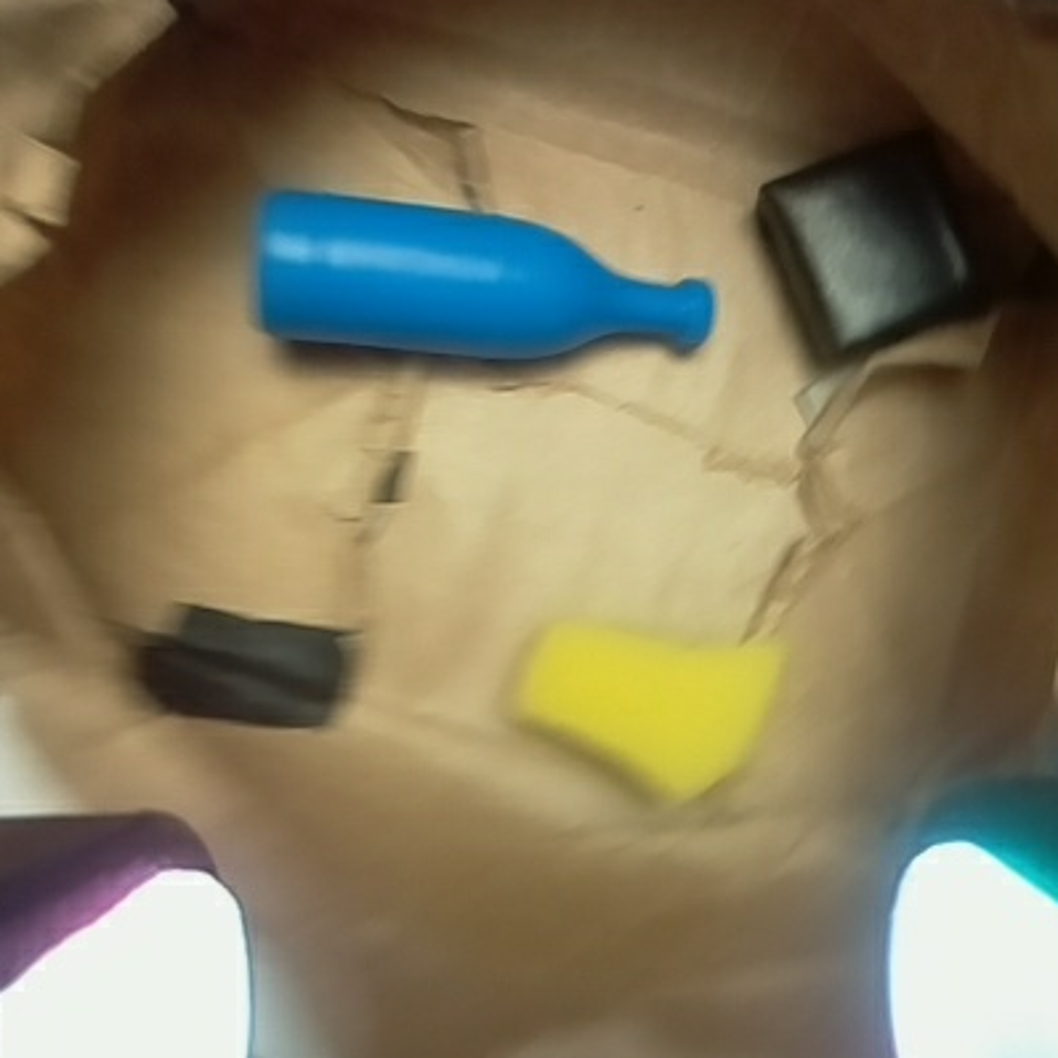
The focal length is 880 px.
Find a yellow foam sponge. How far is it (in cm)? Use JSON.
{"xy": [673, 711], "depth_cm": 19.8}
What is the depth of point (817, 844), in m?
0.223
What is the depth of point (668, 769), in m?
0.198
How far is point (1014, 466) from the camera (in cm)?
22.2
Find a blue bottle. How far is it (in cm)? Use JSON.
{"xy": [354, 272], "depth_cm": 18.9}
